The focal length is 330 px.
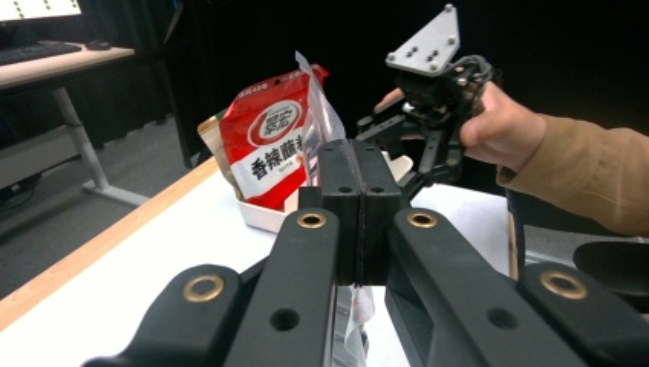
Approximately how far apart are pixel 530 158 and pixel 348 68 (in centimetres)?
80.6

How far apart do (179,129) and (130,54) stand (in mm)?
366

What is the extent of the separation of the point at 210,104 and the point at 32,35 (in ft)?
3.841

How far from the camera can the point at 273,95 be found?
403 millimetres

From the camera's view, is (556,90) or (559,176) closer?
(559,176)

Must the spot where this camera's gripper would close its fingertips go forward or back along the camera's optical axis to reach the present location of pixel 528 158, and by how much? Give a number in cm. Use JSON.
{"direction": "forward", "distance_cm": 22.1}

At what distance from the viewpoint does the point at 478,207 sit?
0.532 metres

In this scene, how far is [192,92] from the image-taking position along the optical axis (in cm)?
147.3

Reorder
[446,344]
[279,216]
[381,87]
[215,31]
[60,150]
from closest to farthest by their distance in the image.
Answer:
[446,344]
[279,216]
[381,87]
[215,31]
[60,150]

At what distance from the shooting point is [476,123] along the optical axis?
0.947 feet

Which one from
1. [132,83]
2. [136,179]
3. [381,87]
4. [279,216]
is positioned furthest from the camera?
[132,83]

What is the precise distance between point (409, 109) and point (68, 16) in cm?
188.7

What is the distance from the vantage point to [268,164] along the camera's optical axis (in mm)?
464

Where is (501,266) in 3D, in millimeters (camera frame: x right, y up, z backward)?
(227, -106, -424)

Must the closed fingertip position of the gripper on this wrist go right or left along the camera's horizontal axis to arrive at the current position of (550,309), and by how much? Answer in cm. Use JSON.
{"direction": "right", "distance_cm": 3.1}

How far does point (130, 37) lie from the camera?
88.03 inches

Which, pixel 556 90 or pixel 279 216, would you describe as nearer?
pixel 279 216

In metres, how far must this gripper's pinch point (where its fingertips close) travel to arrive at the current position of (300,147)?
0.395

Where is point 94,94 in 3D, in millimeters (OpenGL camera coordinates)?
(-1476, 579, -2113)

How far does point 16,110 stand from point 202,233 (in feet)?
6.508

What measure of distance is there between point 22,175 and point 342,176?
1.914 metres

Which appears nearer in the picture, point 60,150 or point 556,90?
point 556,90

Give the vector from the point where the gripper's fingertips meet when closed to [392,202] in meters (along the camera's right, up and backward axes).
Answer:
(0.013, -0.009, 0.022)

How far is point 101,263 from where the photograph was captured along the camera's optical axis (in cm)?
44.0

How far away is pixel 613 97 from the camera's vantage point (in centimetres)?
75.6

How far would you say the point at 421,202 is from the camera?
543 millimetres

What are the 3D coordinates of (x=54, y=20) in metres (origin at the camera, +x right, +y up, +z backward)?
(-1.261, 0.765, -1.541)
